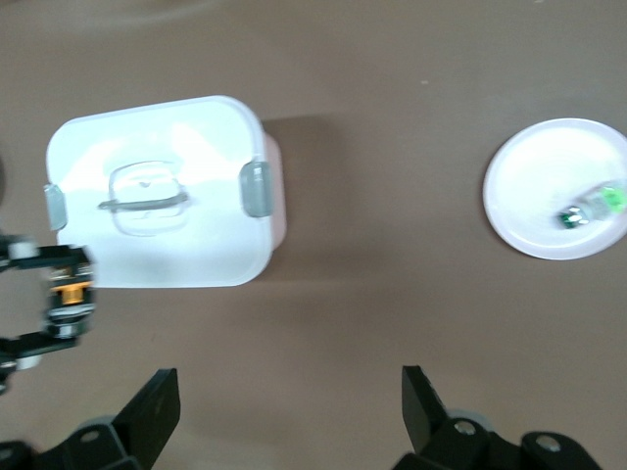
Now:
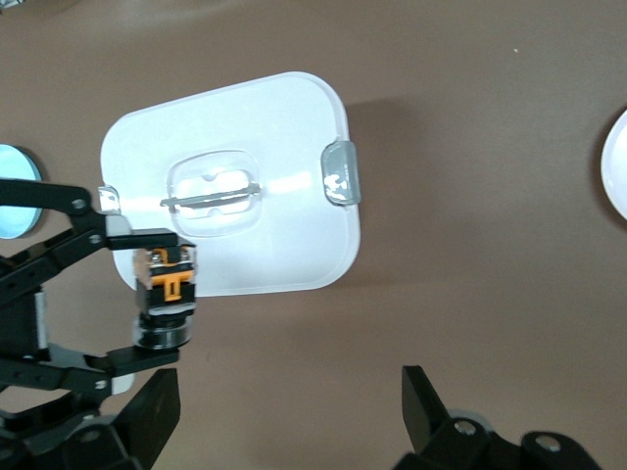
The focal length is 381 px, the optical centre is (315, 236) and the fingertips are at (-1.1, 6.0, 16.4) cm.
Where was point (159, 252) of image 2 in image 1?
[64, 267]
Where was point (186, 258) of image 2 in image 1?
[89, 270]
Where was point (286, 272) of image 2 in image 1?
[208, 271]
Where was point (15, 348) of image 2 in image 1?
out of view
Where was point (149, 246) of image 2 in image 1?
[55, 263]
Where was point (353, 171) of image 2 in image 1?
[267, 188]
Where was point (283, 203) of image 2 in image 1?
[207, 211]
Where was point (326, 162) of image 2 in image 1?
[244, 178]
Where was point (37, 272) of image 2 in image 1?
out of view
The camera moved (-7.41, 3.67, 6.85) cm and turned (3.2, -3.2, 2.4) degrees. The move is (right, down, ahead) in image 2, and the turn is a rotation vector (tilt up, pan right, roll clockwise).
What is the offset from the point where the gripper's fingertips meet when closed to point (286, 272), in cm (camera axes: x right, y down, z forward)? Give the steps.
Match in image 1: (208, 271)
Lens distortion: small
Without the rotation = (208, 271) rotated by (-3.2, 3.2, -2.4) degrees = (232, 296)
Parallax in x = 232 - 286 = -54 px
Pixels from centre = 232 - 315 = -83 px
Depth = (focal length · move right - pixels from centre · move ahead) / parallax = (381 · (-7.41) - (-83) · 6.85) / (-54) = (-2823.21 - (-568.55)) / (-54) = -2254.66 / (-54) = 41.8 cm
Right of the camera = (x - centre x) · depth / focal length = (286 - 315) · 41.8 / 381 = -3.2 cm
Down from the camera = (y - centre y) · depth / focal length = (272 - 236) · 41.8 / 381 = 3.9 cm
From the fingertips = (right, down, depth) - fingertips = (-3.2, 3.9, 41.8) - (-1.1, 6.0, 16.4) = (-2.1, -2.1, 25.4) cm
Between the fingers? no
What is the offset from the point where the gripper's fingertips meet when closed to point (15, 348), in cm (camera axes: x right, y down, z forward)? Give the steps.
Match in image 1: out of view, so can't triangulate
Estimated depth ≈ 23.7 cm
Right of the camera ≈ -19.0 cm
Down from the camera ≈ 7.0 cm
From the fingertips = (right, down, depth) - fingertips = (-19.0, 7.0, 23.7) - (-1.1, 6.0, 16.4) = (-17.9, 1.0, 7.3) cm
Between the fingers? no
